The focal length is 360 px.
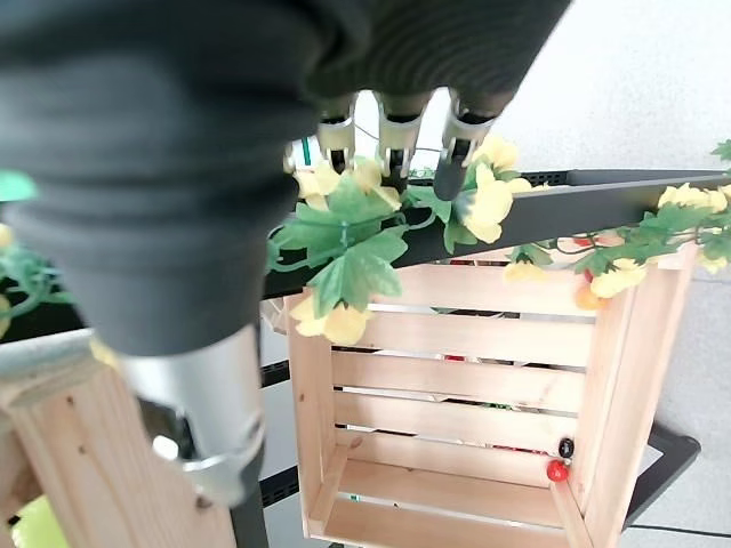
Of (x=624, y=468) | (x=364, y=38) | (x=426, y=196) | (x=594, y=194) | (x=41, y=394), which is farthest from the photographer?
(x=624, y=468)

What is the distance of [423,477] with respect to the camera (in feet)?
1.93

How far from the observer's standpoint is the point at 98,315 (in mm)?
61

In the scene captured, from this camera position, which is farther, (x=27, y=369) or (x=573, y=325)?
(x=573, y=325)

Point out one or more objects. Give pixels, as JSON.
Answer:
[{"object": "flowers", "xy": [343, 247]}]

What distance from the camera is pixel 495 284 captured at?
21.23 inches

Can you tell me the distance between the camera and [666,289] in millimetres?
385

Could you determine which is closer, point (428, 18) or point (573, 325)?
point (428, 18)

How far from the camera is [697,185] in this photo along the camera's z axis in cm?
34.0

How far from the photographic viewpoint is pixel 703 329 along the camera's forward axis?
0.65 metres

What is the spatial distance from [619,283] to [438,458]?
398 millimetres

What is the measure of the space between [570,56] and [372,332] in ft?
2.51

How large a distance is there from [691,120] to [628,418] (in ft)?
2.17

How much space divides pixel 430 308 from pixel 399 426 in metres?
0.20

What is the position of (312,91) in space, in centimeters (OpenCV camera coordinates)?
(-0.8, -4.5, 8.2)

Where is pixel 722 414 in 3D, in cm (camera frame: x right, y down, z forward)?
(69.6, 23.0, 66.1)

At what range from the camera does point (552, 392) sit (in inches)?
21.68

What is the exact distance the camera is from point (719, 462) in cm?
67.7
